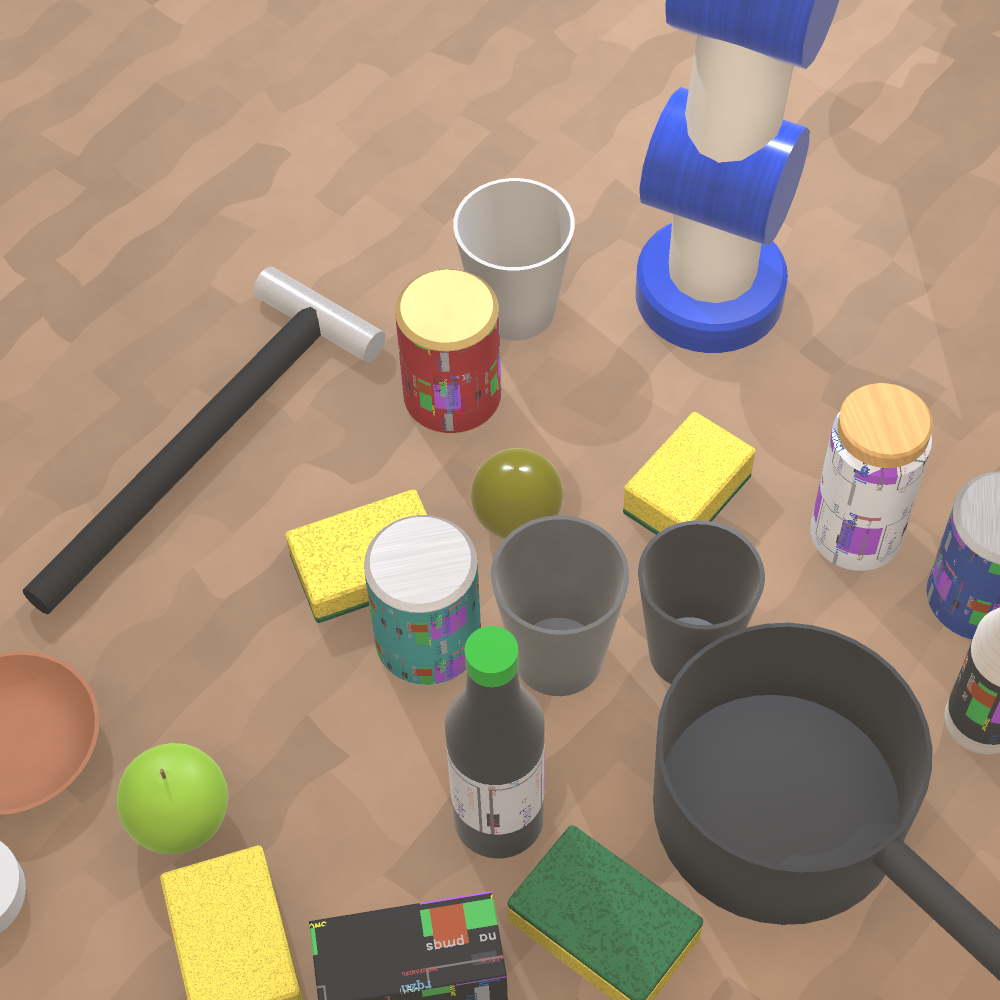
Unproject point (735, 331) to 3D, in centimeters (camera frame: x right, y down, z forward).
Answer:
(17.8, -12.7, 143.7)

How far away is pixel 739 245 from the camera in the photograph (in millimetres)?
1392

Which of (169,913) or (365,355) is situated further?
(365,355)

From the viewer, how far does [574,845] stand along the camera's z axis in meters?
1.212

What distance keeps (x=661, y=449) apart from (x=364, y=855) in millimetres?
361

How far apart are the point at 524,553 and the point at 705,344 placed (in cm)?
27.7

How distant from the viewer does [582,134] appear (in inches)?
62.50

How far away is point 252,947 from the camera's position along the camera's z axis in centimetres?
117.2

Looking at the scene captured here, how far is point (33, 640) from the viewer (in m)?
1.335

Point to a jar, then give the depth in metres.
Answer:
(871, 476), 1.249 metres

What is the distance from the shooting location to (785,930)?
1.211 meters

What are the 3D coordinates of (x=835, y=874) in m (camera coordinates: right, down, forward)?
(0.201, 0.225, 1.142)

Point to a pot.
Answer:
(800,781)

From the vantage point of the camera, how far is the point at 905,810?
1228mm

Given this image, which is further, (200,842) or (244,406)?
(244,406)

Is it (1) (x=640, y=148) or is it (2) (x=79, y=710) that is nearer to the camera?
(2) (x=79, y=710)

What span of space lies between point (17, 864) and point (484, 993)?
316 mm

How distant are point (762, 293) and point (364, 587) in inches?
15.24

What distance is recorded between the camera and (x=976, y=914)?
1.105m
